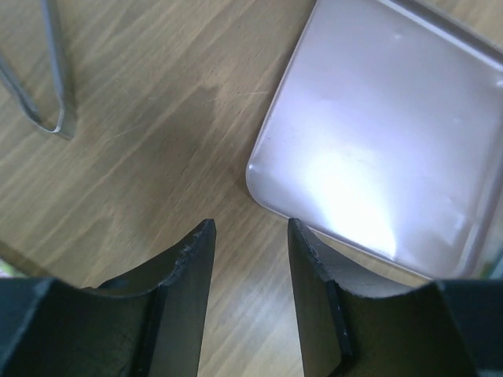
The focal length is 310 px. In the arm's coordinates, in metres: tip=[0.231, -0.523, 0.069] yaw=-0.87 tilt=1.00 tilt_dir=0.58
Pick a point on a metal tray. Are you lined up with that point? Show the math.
Metal tray: at (378, 149)
Spot straight below the gripper: (236, 226)
Offset right in the picture ≈ 0.103 m
Offset up in the picture ≈ 0.055 m
Picture right, in the arm's axes = (cos(yaw), sin(yaw)) = (cos(-0.87), sin(-0.87)) = (0.645, -0.764)
Picture up, in the arm's axes = (-sin(yaw), cos(yaw)) = (0.764, 0.645)
Move = offset right · picture right + offset up · picture up = 0.103 · (0.645, -0.764) + 0.055 · (0.764, 0.645) = (0.108, -0.043) m
Target = tip + move = (0.231, -0.523) + (0.108, -0.043) = (0.339, -0.566) m
Distance to move = √(0.108² + (-0.043)²) = 0.116 m
Lined up (within 0.02 m)? 0.116 ≥ 0.02, so no
